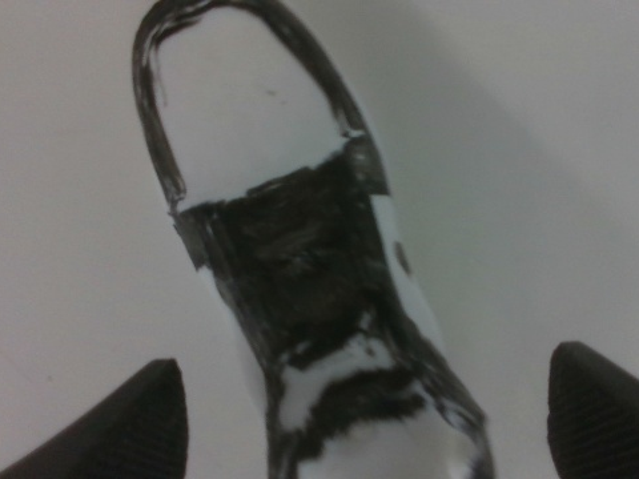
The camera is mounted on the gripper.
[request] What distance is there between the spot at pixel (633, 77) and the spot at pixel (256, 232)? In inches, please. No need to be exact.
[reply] about 5 inches
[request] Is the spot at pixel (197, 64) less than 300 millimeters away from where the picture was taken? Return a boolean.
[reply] true
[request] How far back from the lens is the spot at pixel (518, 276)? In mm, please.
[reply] about 175 millimeters
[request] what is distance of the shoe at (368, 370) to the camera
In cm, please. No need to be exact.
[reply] about 12 centimeters
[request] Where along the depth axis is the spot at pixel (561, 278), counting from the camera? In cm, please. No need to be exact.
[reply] about 18 centimeters
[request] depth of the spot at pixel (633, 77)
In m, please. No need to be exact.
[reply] about 0.17 meters
